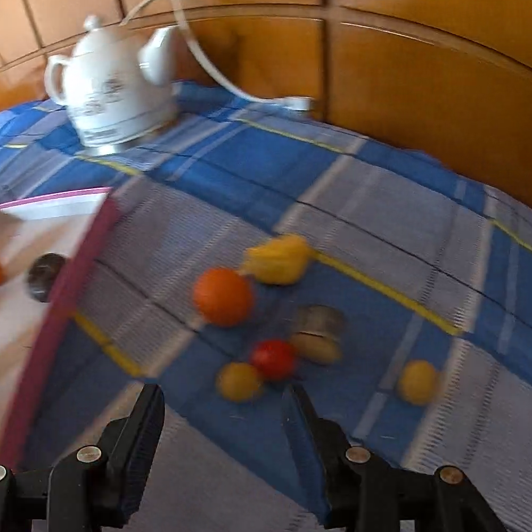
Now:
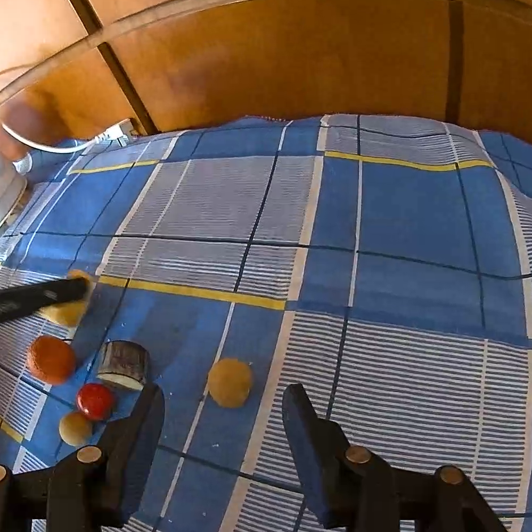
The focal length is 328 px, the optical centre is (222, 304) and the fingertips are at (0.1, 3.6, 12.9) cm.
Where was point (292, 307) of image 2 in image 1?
[466, 337]
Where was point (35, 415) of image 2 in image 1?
[165, 351]
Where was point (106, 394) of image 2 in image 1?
[288, 356]
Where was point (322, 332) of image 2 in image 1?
[483, 367]
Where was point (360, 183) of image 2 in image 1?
[516, 259]
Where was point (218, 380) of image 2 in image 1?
[412, 378]
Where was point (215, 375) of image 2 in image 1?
[408, 373]
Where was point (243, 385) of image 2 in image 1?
[429, 389]
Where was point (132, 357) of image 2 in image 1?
[340, 329]
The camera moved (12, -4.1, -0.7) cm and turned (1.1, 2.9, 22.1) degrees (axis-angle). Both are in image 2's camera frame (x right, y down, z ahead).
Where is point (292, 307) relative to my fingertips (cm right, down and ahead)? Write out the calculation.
Match in image 1: (466, 337)
Lens distortion: too large to triangulate
Depth by eye ≈ 20.9 cm
Right of the camera = (x - centre x) * depth / focal length = (292 - 222) * 20.9 / 328 = 4.5 cm
Down from the camera = (y - centre y) * depth / focal length = (307 - 304) * 20.9 / 328 = 0.2 cm
Offset = (right, down, depth) - fingertips = (4.5, 0.2, 20.9) - (0.1, 3.6, 12.9) = (4.4, -3.4, 8.0) cm
Between the fingers? no
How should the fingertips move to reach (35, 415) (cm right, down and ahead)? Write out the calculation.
Match in image 1: (165, 351)
Lens distortion: too large to triangulate
Depth by eye ≈ 22.6 cm
Right of the camera ≈ -15.2 cm
Down from the camera ≈ 9.1 cm
Offset = (right, down, depth) - fingertips = (-15.2, 9.1, 22.6) - (0.1, 3.6, 12.9) = (-15.3, 5.5, 9.7) cm
Between the fingers? no
